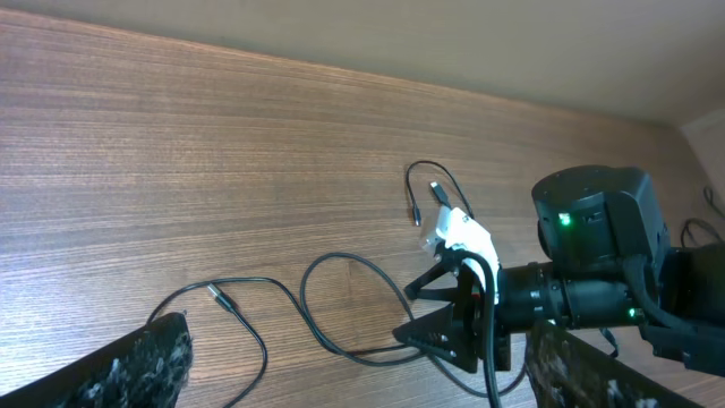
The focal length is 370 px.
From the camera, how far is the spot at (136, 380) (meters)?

About 0.074 meters.

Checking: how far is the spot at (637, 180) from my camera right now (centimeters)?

About 24.2 centimeters.

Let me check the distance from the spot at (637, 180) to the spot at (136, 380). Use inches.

About 11.3 inches.

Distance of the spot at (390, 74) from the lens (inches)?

About 22.3 inches.

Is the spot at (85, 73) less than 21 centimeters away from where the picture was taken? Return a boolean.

False

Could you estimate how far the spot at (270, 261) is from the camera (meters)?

About 0.375 meters.

